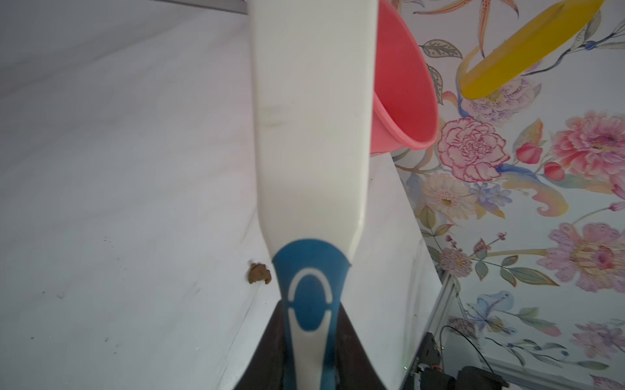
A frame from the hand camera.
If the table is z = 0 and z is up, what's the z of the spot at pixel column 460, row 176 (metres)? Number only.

0.110

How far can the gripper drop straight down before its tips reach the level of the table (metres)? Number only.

0.207

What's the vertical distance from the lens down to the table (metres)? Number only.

0.290

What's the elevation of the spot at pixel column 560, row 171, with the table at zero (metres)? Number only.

0.276

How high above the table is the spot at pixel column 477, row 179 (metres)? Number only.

0.143

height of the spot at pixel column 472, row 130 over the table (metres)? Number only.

0.165

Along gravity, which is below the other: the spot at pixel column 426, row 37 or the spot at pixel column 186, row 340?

spot at pixel column 186, row 340

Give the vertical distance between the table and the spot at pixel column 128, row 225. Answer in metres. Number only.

0.000

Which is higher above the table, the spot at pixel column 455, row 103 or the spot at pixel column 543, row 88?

spot at pixel column 543, row 88

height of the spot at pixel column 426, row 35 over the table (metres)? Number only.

0.144

